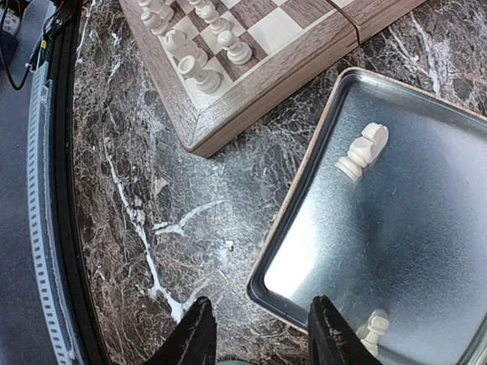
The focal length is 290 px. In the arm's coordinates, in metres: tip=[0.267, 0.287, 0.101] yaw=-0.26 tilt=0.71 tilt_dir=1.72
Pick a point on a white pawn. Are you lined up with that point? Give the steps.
White pawn: pixel (239, 52)
Spot straight below the gripper: (307, 270)
Gap right in the picture ≈ -0.033 m
Gap up in the picture ≈ 0.141 m
Picture right, in the arm's axes = (cos(yaw), sin(yaw)) = (cos(-0.26), sin(-0.26)) = (0.966, -0.257)
Picture up, in the arm's axes = (-sin(yaw), cos(yaw)) = (0.257, 0.966)
Move = gap right × picture right + gap up × picture up = -0.033 × (0.966, -0.257) + 0.141 × (0.257, 0.966) = (0.004, 0.145) m
New position = tip + move = (0.267, 0.287) + (0.004, 0.145) = (0.271, 0.432) m
Distance to move = √(0.004² + 0.145²) = 0.145 m
Lined up (within 0.02 m)? 0.145 ≥ 0.02, so no
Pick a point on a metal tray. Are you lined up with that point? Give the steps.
Metal tray: pixel (428, 241)
Spot straight below the gripper: (307, 270)
Gap right in the picture ≈ 0.078 m
Gap up in the picture ≈ 0.017 m
Picture right, in the arm's axes = (cos(yaw), sin(yaw)) = (cos(-0.26), sin(-0.26)) = (0.966, -0.257)
Picture up, in the arm's axes = (-sin(yaw), cos(yaw)) = (0.257, 0.966)
Move = gap right × picture right + gap up × picture up = 0.078 × (0.966, -0.257) + 0.017 × (0.257, 0.966) = (0.080, -0.004) m
New position = tip + move = (0.267, 0.287) + (0.080, -0.004) = (0.347, 0.283) m
Distance to move = √(0.080² + (-0.004)²) = 0.080 m
Lined up (within 0.02 m)? 0.080 ≥ 0.02, so no
